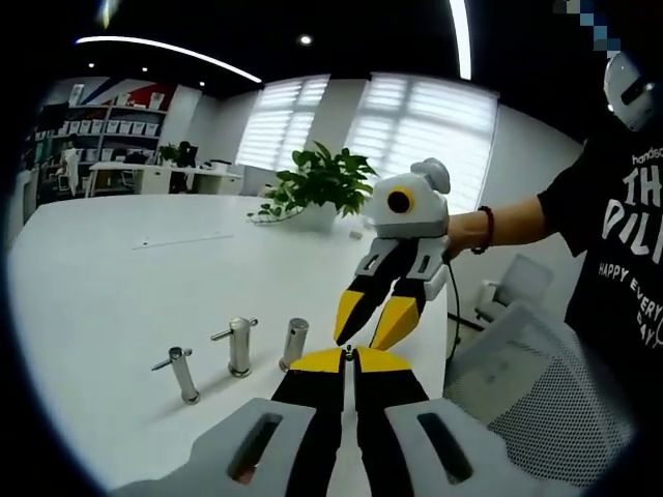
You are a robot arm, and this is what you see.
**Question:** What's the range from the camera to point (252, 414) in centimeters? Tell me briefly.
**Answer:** From the viewpoint of this photo, point (252, 414) is 4.9 centimetres away.

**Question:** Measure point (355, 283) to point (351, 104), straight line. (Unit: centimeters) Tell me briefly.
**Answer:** The distance from point (355, 283) to point (351, 104) is 313.6 centimetres.

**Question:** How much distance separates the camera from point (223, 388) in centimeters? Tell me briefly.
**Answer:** From the viewpoint of this photo, point (223, 388) is 15.6 centimetres away.

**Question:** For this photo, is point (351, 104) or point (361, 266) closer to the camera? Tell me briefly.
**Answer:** Measured from the camera, the closer of point (351, 104) and point (361, 266) is point (361, 266).

